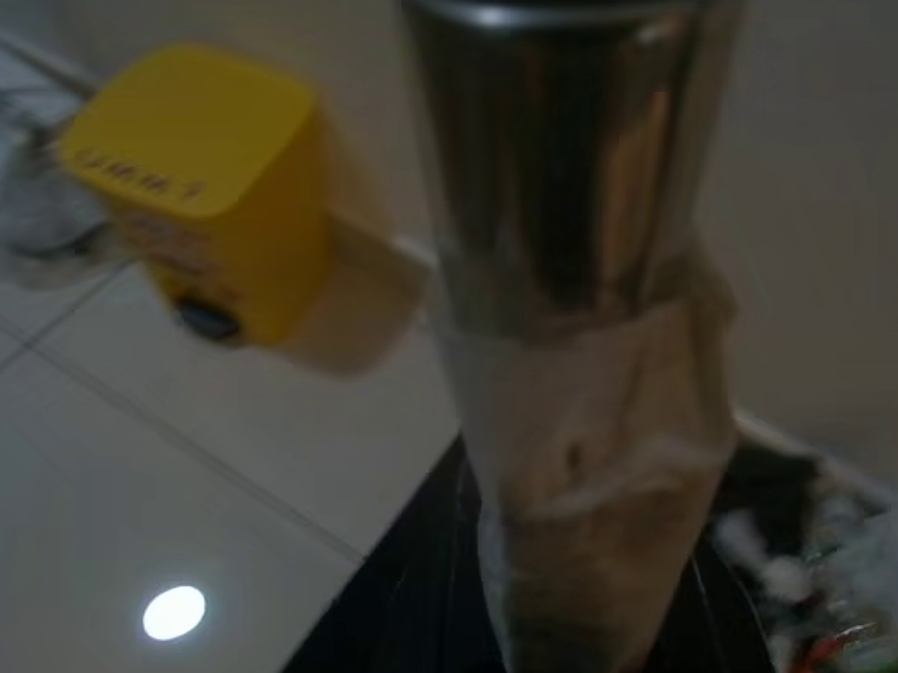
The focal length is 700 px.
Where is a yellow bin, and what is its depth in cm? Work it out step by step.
Position in the image: (221, 245)
Opposite edges: (140, 252), (317, 118)
Size in the image = sqrt((317 - 140)^2 + (252 - 118)^2) = 222 px
Actual size ≈ 27.4 cm
Depth = focal length * actual size / size in the image = 700 * 27.4 / 222 = 86.4 cm
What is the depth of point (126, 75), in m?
0.82
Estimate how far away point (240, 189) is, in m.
0.77
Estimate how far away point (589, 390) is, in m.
0.07
